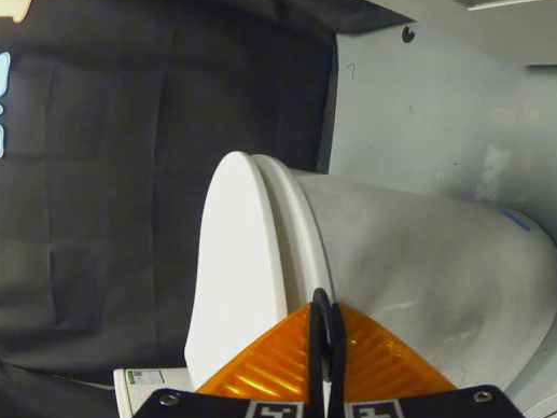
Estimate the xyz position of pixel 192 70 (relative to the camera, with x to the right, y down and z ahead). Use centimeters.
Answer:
(-27.5, -46.6, 97.2)

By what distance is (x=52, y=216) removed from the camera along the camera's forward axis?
960mm

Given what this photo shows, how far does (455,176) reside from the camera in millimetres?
534

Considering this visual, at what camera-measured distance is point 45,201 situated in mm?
945

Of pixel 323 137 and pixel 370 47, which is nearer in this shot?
pixel 370 47

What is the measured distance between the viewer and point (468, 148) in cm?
51.1

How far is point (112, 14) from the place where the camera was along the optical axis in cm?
84.9

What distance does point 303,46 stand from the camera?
1.077 m

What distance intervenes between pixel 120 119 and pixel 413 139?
81.3cm

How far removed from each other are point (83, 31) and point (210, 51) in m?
0.431

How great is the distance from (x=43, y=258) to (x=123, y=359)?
472mm

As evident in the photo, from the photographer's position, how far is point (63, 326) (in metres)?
1.010

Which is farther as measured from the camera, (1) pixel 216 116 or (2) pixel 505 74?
(1) pixel 216 116

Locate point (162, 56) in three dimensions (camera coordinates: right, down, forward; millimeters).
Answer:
(-369, -506, 933)

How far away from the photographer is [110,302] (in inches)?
41.47

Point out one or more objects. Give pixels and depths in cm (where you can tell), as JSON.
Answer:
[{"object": "grey-white bowl", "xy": [442, 278]}, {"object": "black cloth wall", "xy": [119, 193], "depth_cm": 99.9}]

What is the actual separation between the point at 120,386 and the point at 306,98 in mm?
1052
